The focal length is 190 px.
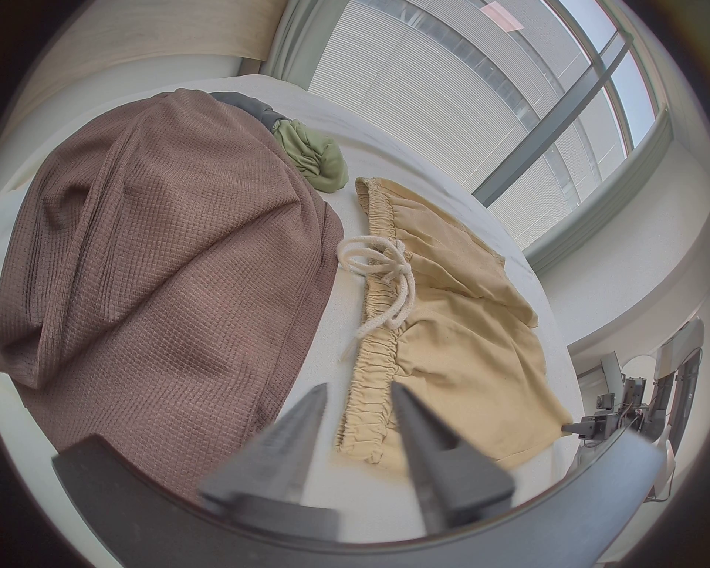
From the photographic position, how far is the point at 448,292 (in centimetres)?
20.8

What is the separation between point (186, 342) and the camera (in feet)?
0.230

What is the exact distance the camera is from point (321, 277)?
15.2cm

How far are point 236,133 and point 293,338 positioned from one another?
17.6 cm

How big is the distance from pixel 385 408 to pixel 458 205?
2.209ft

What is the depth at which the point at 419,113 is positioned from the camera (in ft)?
2.517

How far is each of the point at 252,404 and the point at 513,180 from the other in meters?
1.679

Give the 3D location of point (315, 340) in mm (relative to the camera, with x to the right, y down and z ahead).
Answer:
(-28, 38, 130)

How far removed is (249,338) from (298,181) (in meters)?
0.134

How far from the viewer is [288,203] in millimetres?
136

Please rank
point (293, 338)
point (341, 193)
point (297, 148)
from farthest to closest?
point (341, 193) > point (297, 148) > point (293, 338)

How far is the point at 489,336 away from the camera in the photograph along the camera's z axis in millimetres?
217

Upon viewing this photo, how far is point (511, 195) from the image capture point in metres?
1.079

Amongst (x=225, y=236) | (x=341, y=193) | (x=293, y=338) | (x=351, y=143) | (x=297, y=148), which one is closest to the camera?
(x=225, y=236)

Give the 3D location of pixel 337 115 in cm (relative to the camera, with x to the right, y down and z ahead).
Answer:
(-6.3, -58.7, 53.0)

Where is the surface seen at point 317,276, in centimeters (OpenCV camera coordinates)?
(-3.1, -0.7, 15.3)

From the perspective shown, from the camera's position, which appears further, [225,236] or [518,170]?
[518,170]

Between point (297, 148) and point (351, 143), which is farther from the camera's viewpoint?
point (351, 143)

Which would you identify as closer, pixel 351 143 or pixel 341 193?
pixel 341 193

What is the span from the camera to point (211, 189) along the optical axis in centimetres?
9.0

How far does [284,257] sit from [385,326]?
90mm

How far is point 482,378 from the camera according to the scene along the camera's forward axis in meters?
0.180

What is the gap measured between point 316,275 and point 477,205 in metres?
1.142
